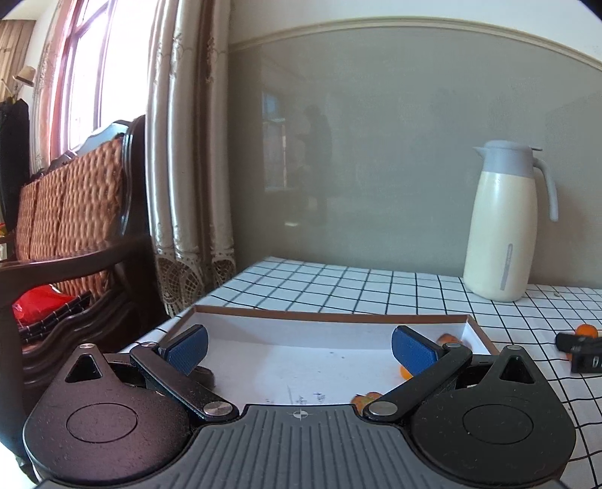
pixel x=527, y=271 depth (from camera): 378 mm
pixel x=194, y=125 / pixel x=511, y=292 distance: 717 mm
pixel x=180, y=293 depth: 621 mm
